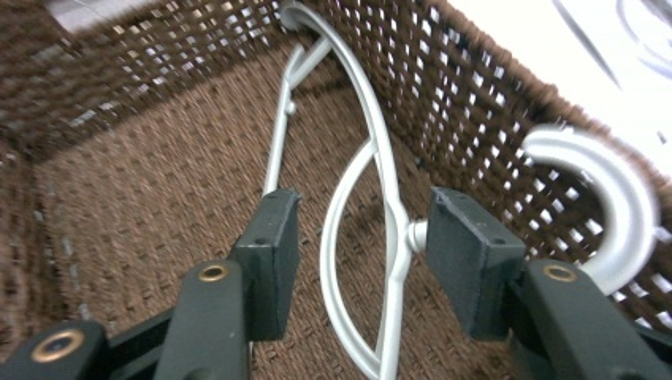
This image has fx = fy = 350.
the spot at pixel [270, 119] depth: 0.268 m
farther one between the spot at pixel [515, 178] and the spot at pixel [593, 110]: the spot at pixel [593, 110]
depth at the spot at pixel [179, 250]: 0.225 m
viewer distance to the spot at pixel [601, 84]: 0.270 m
